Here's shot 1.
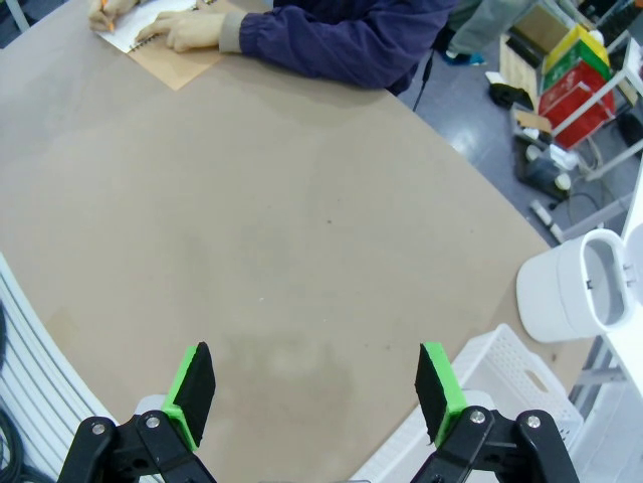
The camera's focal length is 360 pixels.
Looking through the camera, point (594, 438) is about 1195 mm away.
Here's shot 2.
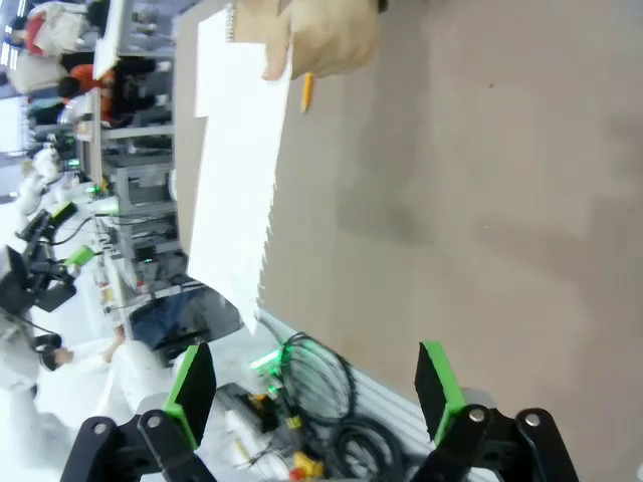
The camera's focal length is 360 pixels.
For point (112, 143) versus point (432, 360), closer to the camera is point (432, 360).
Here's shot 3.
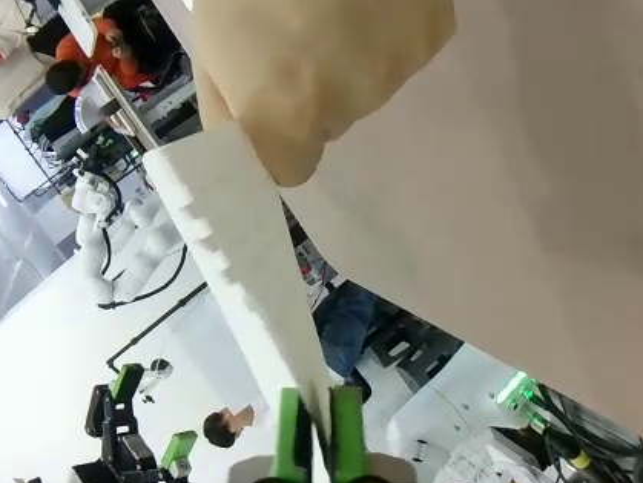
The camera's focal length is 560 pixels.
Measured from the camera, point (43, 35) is 3184 mm away.
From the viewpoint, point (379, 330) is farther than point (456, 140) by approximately 3298 mm.
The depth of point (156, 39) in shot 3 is 3287 mm.
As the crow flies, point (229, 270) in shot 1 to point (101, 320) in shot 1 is 172 mm.
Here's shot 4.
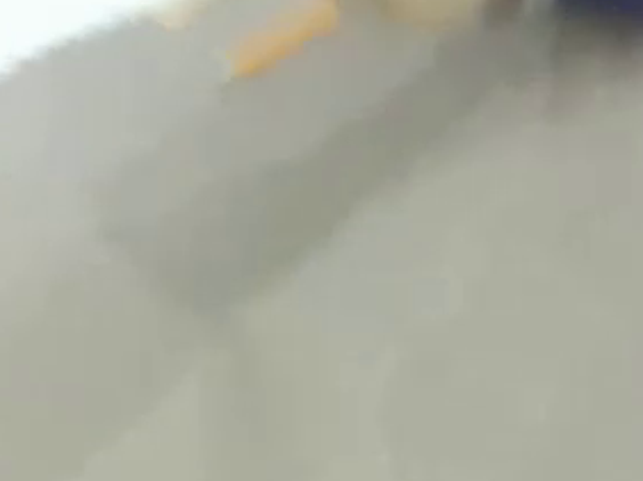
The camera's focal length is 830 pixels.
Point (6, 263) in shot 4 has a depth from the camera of 516 mm.
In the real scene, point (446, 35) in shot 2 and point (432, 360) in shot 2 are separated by 312 mm, point to point.
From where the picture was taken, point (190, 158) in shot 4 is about 520 mm away.
